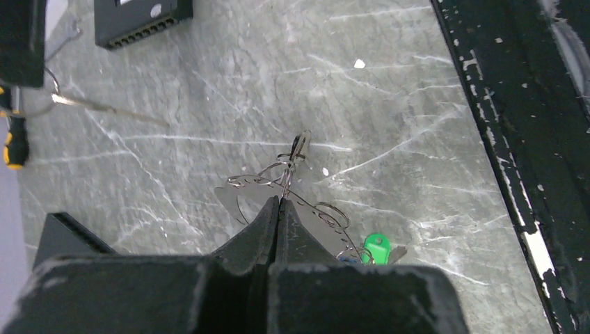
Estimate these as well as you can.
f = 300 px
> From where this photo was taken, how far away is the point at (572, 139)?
Approximately 0.214 metres.
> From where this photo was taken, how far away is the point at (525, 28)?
Approximately 0.228 metres.
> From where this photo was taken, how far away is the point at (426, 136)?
Approximately 0.257 metres.
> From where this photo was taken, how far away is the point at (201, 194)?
Approximately 0.359 metres.
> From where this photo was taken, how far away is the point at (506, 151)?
Approximately 0.231 metres.
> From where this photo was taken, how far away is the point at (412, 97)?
Approximately 0.262 metres.
